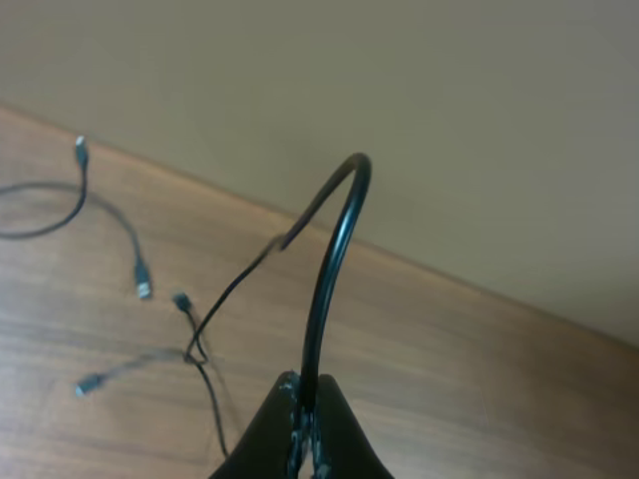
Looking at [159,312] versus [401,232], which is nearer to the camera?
[159,312]

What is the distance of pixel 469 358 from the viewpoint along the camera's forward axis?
667mm

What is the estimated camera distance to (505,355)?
27.76 inches

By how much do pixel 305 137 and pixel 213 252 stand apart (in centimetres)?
18.5

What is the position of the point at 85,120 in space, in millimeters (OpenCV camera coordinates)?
(-283, -144, 514)

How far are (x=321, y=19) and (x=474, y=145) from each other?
0.709ft

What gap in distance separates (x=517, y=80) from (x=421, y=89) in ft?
0.286

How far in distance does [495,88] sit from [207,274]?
0.379 meters

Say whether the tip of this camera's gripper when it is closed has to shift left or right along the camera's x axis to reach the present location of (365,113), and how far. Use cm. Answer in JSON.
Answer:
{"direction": "right", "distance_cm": 5.1}

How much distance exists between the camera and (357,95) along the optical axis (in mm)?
440

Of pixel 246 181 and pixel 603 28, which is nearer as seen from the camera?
pixel 603 28

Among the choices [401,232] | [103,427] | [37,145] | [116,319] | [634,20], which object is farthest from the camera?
[401,232]

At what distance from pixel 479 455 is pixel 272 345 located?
335mm

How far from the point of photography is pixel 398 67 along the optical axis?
407mm

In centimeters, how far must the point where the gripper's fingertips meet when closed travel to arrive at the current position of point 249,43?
38.5

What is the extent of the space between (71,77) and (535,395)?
2.589ft

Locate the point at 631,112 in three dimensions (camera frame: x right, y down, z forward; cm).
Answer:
(30.1, -12.3, 41.8)

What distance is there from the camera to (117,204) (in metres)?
0.518

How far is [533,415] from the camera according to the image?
0.676 m

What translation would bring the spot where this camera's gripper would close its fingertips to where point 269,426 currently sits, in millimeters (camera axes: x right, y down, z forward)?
(-5, -5, -28)

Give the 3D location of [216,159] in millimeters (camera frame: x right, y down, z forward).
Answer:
(-131, -102, 544)

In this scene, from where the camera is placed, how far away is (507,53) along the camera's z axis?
0.385 metres

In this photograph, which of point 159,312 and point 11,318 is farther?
point 159,312

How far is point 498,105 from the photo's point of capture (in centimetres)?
43.0

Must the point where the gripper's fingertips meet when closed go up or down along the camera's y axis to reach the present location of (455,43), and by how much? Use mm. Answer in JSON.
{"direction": "up", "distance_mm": 207}

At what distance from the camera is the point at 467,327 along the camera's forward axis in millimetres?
694

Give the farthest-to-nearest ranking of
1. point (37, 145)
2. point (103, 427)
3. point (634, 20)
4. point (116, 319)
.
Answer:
point (37, 145) > point (116, 319) > point (103, 427) > point (634, 20)
